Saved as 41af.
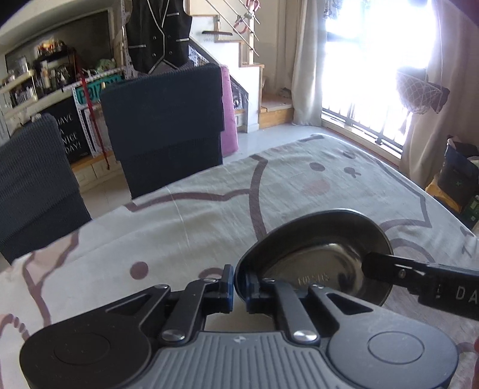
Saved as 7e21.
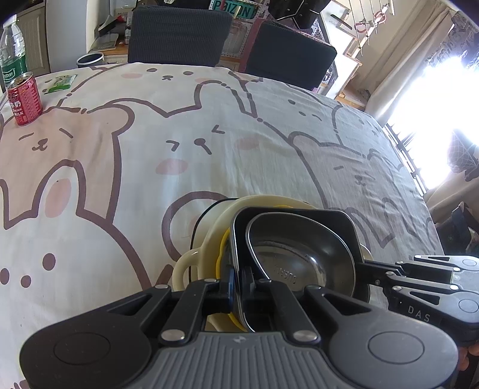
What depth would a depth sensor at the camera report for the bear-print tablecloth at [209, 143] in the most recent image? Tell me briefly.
Estimated at 0.343m.
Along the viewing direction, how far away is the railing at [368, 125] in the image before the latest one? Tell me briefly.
2.012m.
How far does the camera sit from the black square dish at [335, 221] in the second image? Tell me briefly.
Somewhere near 0.205m.
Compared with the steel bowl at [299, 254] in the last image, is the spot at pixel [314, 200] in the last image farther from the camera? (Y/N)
Y
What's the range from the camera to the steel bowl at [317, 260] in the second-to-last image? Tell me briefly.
About 0.164m.
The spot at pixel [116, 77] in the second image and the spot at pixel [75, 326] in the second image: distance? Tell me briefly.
Straight line: 0.517m.
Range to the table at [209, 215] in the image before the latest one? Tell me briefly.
Roughly 0.247m.
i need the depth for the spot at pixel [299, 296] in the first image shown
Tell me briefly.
About 0.090m from the camera.
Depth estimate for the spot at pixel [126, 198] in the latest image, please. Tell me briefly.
Looks like 0.259m.
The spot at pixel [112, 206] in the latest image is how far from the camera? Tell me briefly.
About 0.249m from the camera.
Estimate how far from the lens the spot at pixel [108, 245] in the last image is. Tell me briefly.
Around 0.226m.
